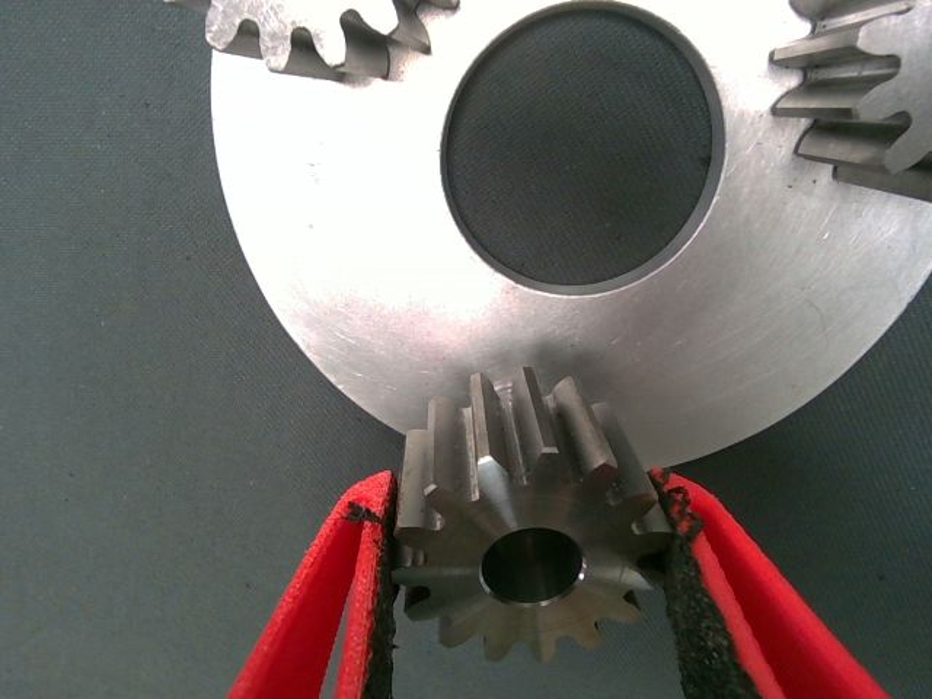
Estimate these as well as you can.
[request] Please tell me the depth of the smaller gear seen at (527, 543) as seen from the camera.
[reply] 8.7 cm
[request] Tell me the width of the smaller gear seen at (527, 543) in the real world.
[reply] 3.9 cm
